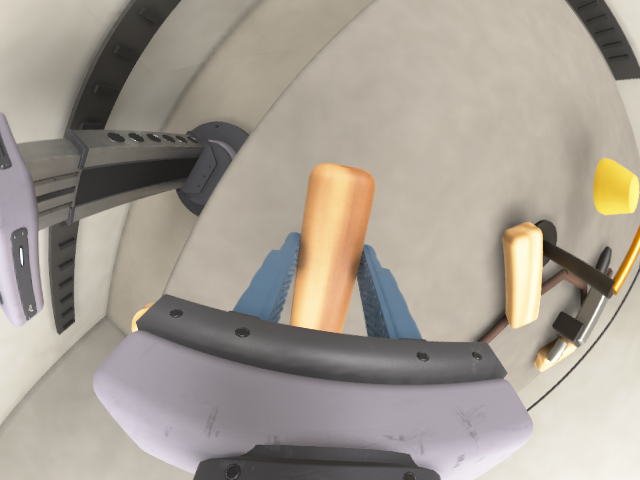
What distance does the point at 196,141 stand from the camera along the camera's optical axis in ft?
2.835

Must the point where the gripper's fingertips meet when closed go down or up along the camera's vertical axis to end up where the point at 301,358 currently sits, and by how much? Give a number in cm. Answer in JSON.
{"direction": "down", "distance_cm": 2.4}

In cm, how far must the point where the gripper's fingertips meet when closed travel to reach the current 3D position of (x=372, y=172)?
15.5

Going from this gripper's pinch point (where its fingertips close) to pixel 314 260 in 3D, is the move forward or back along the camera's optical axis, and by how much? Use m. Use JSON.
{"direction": "back", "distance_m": 0.026}

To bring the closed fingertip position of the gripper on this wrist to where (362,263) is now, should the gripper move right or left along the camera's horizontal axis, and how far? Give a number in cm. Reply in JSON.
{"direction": "right", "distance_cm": 2.4}

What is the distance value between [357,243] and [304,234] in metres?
0.040

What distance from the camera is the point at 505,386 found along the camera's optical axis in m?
0.053

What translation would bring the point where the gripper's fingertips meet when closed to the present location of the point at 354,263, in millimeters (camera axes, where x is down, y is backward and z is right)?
(8, 24, 18)

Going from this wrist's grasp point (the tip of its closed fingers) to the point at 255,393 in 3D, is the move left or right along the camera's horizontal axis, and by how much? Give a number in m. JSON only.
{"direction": "left", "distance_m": 0.023}

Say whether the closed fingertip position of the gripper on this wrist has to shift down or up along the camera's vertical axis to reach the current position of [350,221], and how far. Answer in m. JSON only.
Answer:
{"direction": "up", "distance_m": 0.023}

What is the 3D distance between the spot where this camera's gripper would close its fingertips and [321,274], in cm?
2.9

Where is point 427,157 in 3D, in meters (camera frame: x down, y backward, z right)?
(-0.113, -0.298, 0.148)

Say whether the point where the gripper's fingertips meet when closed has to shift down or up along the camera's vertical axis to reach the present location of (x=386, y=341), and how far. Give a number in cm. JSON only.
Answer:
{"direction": "down", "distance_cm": 2.4}

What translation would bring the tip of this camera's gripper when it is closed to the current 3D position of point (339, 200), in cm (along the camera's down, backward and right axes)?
(-3.7, 4.1, 0.5)

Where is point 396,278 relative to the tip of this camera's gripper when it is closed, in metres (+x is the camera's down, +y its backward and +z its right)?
(0.049, -0.151, 0.110)

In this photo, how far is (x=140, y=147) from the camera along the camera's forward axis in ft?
1.684

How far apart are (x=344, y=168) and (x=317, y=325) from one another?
0.131m

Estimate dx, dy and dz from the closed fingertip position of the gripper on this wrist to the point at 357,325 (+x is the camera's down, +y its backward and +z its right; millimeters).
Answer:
(135, -183, 55)

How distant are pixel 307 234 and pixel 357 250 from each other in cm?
3.9

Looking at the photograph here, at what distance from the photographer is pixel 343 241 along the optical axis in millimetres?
176
